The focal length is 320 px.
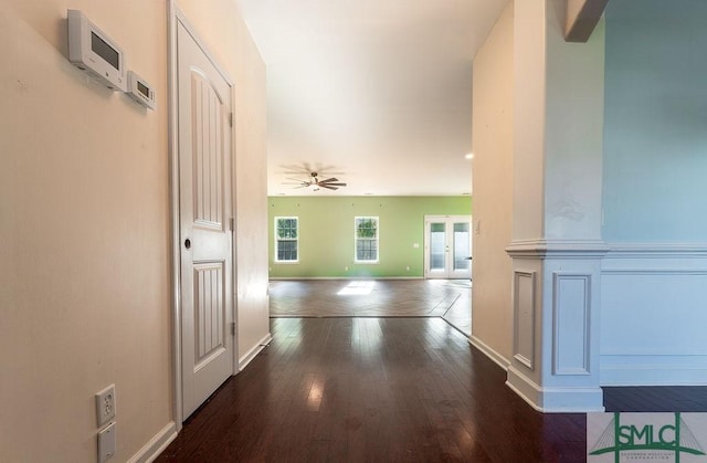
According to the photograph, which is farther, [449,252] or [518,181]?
[449,252]

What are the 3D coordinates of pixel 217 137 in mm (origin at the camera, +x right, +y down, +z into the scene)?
(-878, -604, 2049)

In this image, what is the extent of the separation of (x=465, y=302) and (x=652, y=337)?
3.50m

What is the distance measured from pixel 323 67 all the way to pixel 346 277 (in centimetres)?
745

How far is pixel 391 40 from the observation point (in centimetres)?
268

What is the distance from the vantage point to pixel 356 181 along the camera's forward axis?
809 centimetres

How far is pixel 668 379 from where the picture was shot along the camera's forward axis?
6.86 feet

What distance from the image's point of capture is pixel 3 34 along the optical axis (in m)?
0.81

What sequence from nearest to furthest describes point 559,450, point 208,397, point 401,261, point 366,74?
1. point 559,450
2. point 208,397
3. point 366,74
4. point 401,261

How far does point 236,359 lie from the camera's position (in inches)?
89.7

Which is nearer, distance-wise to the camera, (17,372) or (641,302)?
(17,372)

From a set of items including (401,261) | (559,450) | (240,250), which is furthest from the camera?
(401,261)

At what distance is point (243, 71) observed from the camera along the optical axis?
2506mm

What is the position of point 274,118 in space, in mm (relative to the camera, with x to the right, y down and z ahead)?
(-1070, -1527, 4312)

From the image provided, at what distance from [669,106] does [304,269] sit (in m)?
8.84

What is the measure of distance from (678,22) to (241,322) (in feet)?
12.0

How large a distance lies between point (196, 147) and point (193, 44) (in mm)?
557

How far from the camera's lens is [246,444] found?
146 cm

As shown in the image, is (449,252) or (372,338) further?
(449,252)

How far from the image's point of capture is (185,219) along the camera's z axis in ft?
5.35

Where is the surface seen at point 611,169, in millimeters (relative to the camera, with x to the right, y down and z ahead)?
(1714, -411, 2115)

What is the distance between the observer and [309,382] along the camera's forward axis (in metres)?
2.13

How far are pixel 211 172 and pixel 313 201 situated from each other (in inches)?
316
